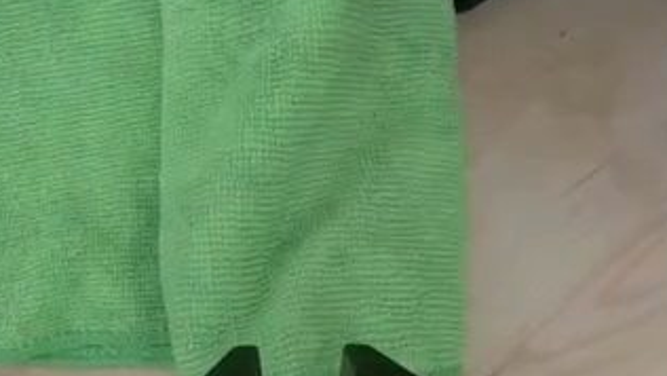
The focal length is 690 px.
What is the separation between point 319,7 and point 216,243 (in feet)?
0.237

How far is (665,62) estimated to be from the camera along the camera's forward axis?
23.2cm

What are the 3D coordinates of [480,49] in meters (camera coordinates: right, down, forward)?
(0.044, -0.042, 0.229)

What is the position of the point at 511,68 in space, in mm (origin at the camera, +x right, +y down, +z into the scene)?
(54, -36, 229)

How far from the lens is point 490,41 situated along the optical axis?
230 millimetres

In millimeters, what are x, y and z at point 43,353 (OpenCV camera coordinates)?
(-93, 53, 204)

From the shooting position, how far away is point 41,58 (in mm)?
222

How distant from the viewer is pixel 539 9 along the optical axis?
233 mm

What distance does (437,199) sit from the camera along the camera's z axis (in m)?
0.217

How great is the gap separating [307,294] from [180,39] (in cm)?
8.5

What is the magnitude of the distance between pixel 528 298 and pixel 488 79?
0.227 ft

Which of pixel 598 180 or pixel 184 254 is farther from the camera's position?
pixel 598 180

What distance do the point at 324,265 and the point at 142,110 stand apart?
79 millimetres

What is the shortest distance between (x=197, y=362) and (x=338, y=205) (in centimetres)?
6.3

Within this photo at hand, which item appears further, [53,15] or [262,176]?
[53,15]

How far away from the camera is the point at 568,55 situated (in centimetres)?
23.0

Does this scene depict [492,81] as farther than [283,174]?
Yes

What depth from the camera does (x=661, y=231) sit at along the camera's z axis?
8.72 inches

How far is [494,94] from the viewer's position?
0.744ft

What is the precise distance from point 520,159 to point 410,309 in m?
0.058

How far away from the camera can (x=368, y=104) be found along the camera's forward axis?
214mm
